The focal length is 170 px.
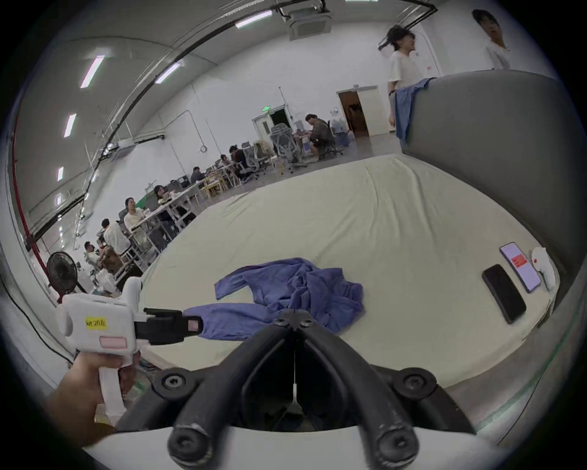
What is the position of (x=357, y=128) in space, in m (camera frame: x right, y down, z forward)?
(2.596, -4.293, 5.864)

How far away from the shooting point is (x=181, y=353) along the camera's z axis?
0.350 m

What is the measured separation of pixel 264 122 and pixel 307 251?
288.83 inches

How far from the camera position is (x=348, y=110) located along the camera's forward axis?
5.495 metres

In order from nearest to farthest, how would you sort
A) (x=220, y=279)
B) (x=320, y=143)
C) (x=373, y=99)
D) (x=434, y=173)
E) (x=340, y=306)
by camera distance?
(x=340, y=306)
(x=220, y=279)
(x=434, y=173)
(x=320, y=143)
(x=373, y=99)

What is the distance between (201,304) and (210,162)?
8.486m

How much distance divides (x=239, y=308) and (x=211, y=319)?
99mm

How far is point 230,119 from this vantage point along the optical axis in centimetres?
606.8

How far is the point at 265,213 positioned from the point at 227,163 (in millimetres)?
4995

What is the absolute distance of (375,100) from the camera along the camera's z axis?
5008mm

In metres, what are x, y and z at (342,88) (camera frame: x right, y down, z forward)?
(1.872, -5.609, 4.950)

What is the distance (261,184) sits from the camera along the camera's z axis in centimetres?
411.3

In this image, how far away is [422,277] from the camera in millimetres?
327

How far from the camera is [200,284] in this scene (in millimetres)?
600

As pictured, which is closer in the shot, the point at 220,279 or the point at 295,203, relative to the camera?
the point at 220,279

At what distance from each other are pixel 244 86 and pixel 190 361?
820.8cm

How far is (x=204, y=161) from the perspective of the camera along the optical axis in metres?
7.196

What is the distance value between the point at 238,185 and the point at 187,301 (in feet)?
17.127

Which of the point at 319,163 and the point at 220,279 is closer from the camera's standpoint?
the point at 220,279

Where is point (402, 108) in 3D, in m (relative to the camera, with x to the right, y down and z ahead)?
(0.727, -0.844, 0.799)

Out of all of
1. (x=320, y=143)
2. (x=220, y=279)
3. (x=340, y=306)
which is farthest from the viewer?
(x=320, y=143)

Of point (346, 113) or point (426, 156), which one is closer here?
point (426, 156)

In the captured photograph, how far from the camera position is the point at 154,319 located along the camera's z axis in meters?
0.176
